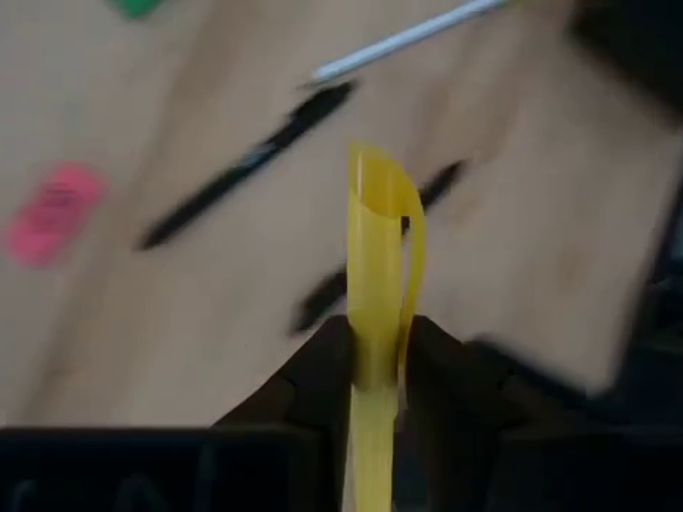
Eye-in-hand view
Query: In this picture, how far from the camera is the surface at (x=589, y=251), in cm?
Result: 32.3 cm
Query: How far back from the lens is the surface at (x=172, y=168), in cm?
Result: 23.4 cm
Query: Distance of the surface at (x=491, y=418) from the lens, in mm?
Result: 60 mm
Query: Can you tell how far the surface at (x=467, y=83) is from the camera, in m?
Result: 0.288 m
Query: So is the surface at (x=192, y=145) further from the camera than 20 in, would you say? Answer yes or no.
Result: no
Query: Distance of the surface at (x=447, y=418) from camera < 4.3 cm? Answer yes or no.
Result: no
